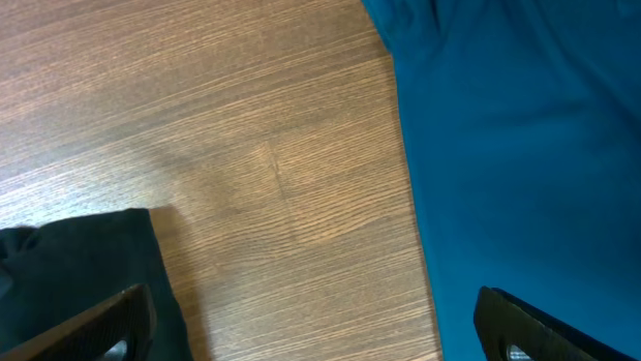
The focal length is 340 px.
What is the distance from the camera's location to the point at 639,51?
0.976 feet

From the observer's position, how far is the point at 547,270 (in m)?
0.287

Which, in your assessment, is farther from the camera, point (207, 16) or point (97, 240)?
point (207, 16)

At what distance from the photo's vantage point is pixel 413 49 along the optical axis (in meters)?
0.296

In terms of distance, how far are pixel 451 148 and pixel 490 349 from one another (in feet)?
0.763

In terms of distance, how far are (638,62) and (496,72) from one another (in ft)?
0.411

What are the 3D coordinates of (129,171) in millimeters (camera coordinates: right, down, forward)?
(-174, -9, 305)

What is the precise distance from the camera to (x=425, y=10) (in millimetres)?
290

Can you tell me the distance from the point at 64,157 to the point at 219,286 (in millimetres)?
187

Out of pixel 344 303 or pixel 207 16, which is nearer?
pixel 344 303

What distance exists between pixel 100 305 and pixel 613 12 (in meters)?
0.430

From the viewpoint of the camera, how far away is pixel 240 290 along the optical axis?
29.2 cm

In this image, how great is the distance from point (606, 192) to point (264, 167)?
0.996ft

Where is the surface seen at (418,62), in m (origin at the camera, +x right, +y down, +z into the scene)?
(0.088, -0.106, 0.299)

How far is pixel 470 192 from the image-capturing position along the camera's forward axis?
29.4 cm

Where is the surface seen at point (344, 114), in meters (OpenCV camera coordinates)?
(0.022, -0.060, 0.305)

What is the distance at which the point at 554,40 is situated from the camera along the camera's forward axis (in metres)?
0.300

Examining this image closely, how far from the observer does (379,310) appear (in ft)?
0.944

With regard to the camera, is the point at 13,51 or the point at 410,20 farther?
the point at 13,51

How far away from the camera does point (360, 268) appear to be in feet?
0.957

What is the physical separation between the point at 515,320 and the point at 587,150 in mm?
296
